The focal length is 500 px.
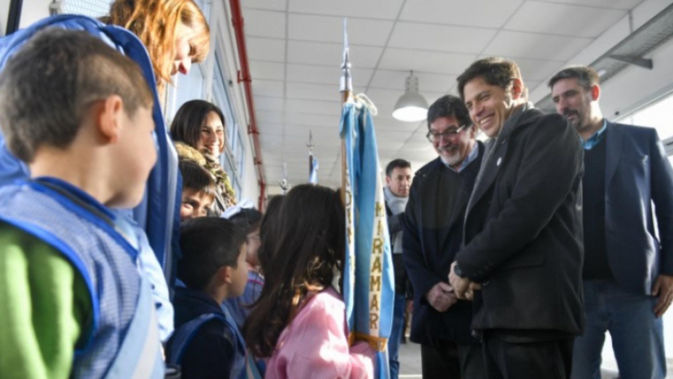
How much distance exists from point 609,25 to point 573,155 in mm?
3472

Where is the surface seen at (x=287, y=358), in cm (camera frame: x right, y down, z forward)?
(-10, 33, 98)

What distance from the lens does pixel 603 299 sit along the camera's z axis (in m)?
1.69

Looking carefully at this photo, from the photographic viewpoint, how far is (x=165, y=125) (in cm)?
87

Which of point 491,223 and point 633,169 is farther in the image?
point 633,169

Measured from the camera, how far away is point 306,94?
5.80 m

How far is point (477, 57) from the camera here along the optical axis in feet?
15.5

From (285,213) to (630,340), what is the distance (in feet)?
4.08

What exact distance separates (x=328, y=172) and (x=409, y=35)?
18.5 ft

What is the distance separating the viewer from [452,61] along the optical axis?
4805mm

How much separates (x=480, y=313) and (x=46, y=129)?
3.92 feet

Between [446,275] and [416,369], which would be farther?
[416,369]

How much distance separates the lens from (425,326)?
1.83 meters

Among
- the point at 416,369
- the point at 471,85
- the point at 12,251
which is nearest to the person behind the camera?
the point at 12,251

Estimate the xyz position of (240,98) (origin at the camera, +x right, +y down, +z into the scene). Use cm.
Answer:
(-106, -101, 554)

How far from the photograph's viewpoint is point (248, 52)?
187 inches

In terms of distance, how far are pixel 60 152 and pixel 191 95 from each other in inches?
115

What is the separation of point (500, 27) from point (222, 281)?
372cm

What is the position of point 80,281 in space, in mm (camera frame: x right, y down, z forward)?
(-262, 94, 511)

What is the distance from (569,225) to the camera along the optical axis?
1.38 meters

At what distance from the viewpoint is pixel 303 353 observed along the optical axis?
3.12 ft

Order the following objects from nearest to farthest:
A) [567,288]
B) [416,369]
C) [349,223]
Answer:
[349,223] < [567,288] < [416,369]
